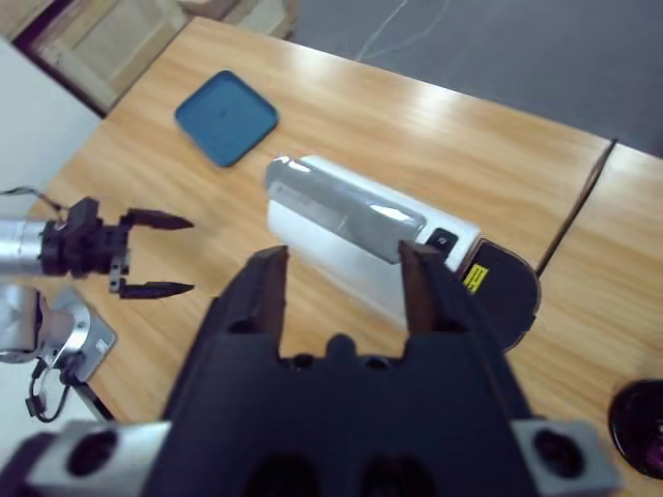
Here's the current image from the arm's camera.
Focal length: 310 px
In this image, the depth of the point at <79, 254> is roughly 33.6 centimeters.
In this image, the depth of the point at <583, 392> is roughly 37.7 centimeters.
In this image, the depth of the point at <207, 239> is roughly 58.0 centimeters.
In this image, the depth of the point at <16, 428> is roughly 54.7 centimeters.
